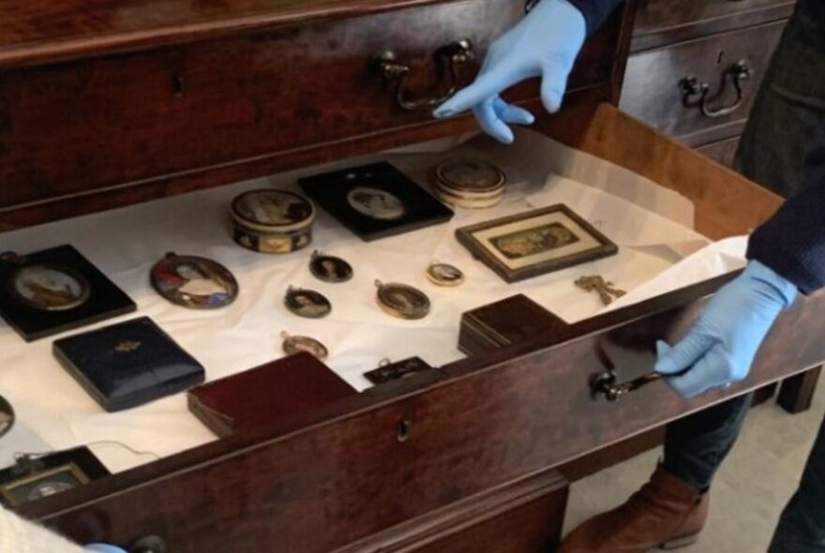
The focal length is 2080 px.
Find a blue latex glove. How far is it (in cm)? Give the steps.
Pixel: (727, 332)
Edges: (674, 388), (779, 276)
Apparent size = sqrt((779 - 674)**2 + (388 - 276)**2) = 154 px
Physical size ~ 12.4 cm
Depth = focal length * physical size / apparent size = 2080 * 12.4 / 154 = 167.5 cm
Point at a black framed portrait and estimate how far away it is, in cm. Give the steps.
Pixel: (375, 200)
Edges: (298, 181), (452, 215)
Apparent size = sqrt((452 - 298)**2 + (215 - 181)**2) = 158 px
Physical size ~ 15.4 cm
Depth = focal length * physical size / apparent size = 2080 * 15.4 / 158 = 202.7 cm
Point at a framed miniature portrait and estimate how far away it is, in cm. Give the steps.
Pixel: (534, 242)
Edges: (463, 244), (611, 242)
Apparent size = sqrt((611 - 463)**2 + (244 - 242)**2) = 148 px
Physical size ~ 14.1 cm
Depth = focal length * physical size / apparent size = 2080 * 14.1 / 148 = 198.2 cm
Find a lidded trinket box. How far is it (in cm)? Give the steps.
Pixel: (272, 220)
Edges: (232, 217), (311, 223)
Apparent size = sqrt((311 - 232)**2 + (223 - 217)**2) = 79 px
Physical size ~ 7.5 cm
Depth = focal length * physical size / apparent size = 2080 * 7.5 / 79 = 197.5 cm
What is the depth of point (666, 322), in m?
1.686
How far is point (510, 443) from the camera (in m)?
1.657
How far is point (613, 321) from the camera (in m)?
1.646
